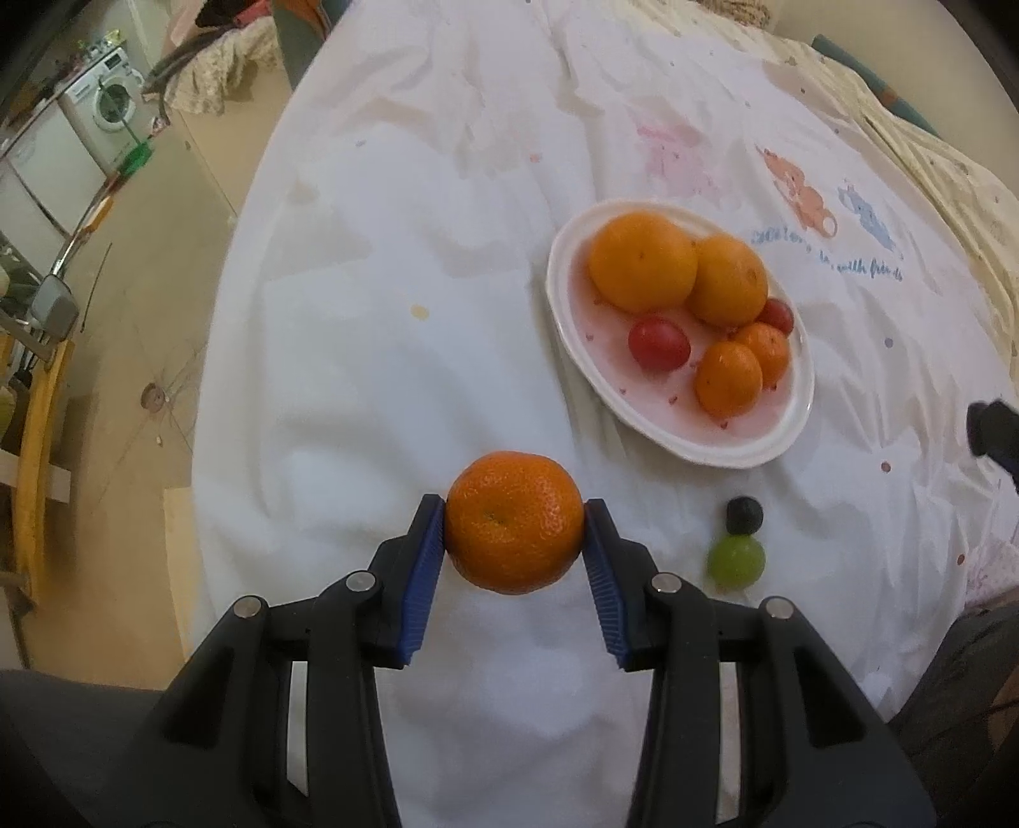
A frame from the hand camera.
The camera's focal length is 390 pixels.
> Give the mandarin's coordinates in the camera frame, in inches, with axes x right, y down, z forward.
(0.0, 1.2, 4.2)
